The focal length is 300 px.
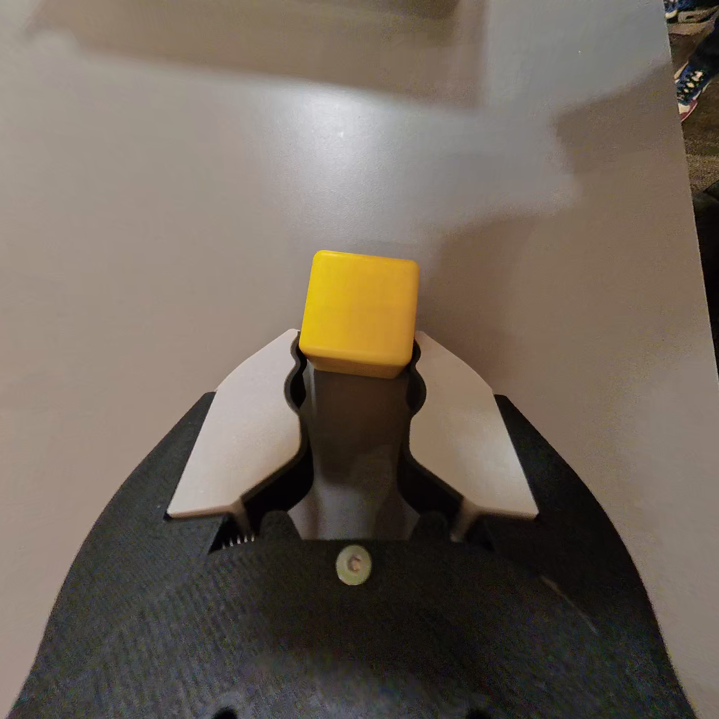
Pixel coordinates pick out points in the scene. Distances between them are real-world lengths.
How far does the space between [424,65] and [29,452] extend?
301 millimetres

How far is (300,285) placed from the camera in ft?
0.518

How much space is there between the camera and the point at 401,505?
13.6 centimetres

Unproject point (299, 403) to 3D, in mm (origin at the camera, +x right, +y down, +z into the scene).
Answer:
(-21, 15, 107)

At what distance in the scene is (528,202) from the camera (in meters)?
0.169

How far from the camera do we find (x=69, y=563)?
0.425 ft

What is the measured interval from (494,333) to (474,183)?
8.9 centimetres

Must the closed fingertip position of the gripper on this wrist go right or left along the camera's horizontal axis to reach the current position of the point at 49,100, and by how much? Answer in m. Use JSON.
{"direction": "left", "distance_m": 0.183}

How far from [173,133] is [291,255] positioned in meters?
0.106

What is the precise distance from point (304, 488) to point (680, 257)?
0.225 m

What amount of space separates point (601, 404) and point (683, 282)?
3.32 inches

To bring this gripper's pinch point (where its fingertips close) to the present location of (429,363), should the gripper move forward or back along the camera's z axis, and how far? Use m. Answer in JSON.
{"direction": "back", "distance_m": 0.038}

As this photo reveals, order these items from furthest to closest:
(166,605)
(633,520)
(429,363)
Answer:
(633,520) → (429,363) → (166,605)

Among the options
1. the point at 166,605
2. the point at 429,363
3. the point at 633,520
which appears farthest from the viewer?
the point at 633,520

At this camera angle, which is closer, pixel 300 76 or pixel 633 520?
pixel 633 520

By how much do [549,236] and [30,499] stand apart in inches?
11.19

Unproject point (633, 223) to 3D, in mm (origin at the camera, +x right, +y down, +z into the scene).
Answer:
(152, -75, 167)

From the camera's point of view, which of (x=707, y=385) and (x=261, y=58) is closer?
(x=707, y=385)

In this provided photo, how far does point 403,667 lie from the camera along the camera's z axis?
40mm

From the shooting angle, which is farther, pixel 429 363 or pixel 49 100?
pixel 49 100

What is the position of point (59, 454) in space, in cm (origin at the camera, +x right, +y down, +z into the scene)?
(-13.8, 4.4, 13.9)

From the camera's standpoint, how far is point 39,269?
0.516 ft

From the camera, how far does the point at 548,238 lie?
16.5cm

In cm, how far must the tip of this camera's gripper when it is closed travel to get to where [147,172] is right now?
15.5

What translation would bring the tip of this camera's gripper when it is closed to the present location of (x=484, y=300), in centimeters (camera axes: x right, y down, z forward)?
(6.6, -2.1, 1.3)

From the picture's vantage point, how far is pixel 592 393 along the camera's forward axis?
0.148m

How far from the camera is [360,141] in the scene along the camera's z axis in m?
0.177
